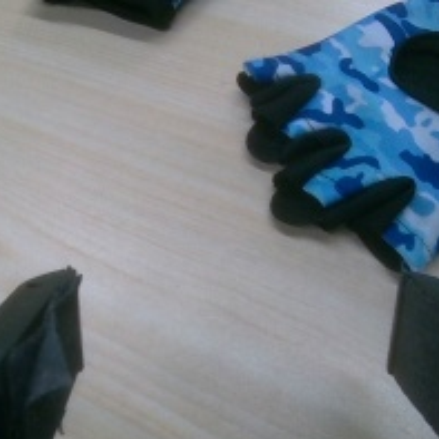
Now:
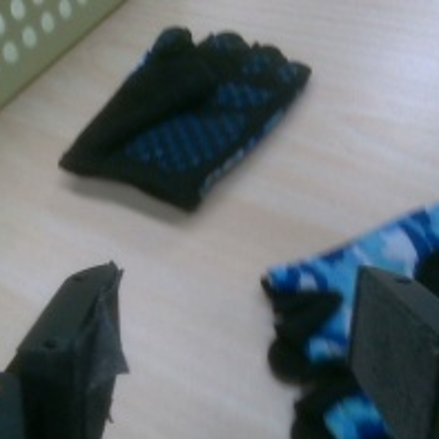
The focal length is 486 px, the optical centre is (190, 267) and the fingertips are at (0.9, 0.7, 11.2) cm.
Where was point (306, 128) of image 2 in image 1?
out of view
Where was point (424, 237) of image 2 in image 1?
[400, 25]
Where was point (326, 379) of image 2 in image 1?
[305, 155]
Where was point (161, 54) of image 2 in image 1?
out of view
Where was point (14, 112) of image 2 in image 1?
out of view
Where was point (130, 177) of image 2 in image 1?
[99, 2]
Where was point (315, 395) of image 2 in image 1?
[293, 167]
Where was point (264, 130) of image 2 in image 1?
out of view
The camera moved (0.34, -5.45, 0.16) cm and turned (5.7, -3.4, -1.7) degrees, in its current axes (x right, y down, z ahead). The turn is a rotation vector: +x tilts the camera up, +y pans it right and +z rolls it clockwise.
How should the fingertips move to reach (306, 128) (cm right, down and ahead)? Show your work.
Same point in image 1: out of view, so can't triangulate
Estimated depth: about 22.6 cm
Right of the camera = (x - centre x) * depth / focal length = (306 - 190) * 22.6 / 486 = 5.4 cm
Down from the camera = (y - centre y) * depth / focal length = (128 - 267) * 22.6 / 486 = -6.5 cm
From the fingertips = (right, down, depth) - fingertips = (5.4, -6.5, 22.6) - (0.9, 0.7, 11.2) = (4.5, -7.2, 11.4) cm
Between the fingers? no
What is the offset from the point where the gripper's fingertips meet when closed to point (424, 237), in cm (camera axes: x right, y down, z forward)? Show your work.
Same point in image 1: (400, 25)
Lens distortion: small
With the camera's turn undone = (400, 25) rotated by (-5.7, 3.4, 1.7) degrees = (432, 84)
Parallax in y = 84 - 237 = -153 px
Pixels from centre = 84 - 267 = -183 px
Depth = (focal length * move down - pixels from centre * move ahead) / parallax = (486 * (-5.45) - (-183) * 0.16) / (-153) = (-2648.7 - (-29.28)) / (-153) = -2619.42 / (-153) = 17.1 cm
Right of the camera = (x - centre x) * depth / focal length = (424 - 190) * 17.1 / 486 = 8.2 cm
Down from the camera = (y - centre y) * depth / focal length = (237 - 267) * 17.1 / 486 = -1.1 cm
From the fingertips = (right, down, depth) - fingertips = (8.2, -1.1, 17.1) - (0.9, 0.7, 11.2) = (7.3, -1.8, 5.9) cm
Between the fingers? no
